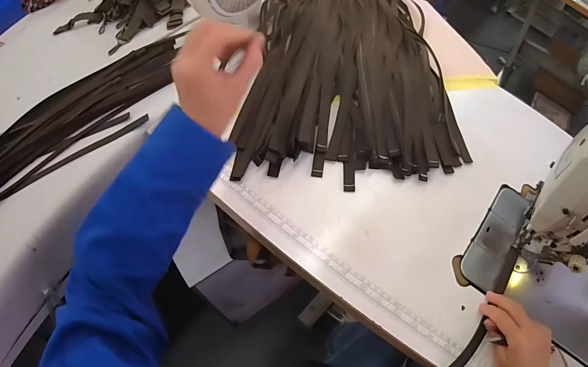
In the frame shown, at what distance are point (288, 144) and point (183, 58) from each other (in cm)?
23.0

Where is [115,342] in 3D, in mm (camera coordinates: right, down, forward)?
(-150, 125, 228)

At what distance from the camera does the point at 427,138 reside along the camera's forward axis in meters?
0.47

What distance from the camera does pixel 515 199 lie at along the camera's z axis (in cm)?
44.3

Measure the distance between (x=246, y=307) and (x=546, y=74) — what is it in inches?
84.18

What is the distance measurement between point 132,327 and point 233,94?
22.3 cm

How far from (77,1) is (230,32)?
121.6cm

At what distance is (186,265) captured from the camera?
2.212ft

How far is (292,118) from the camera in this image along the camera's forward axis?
498mm

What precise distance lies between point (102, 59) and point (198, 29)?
60.1cm

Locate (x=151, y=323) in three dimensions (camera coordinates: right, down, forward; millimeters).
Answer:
(-149, 139, 306)

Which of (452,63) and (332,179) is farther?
(452,63)

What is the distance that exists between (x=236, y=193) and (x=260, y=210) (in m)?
0.04

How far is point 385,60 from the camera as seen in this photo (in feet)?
1.85

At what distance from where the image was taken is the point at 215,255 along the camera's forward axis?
26.95 inches

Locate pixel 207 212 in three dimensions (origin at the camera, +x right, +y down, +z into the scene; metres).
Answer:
(-0.190, 0.061, 0.727)

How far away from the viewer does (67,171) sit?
0.61 metres

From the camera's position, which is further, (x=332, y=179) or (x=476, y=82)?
(x=476, y=82)

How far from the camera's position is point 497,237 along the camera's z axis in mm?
410

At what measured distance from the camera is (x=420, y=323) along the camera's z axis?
0.36 meters
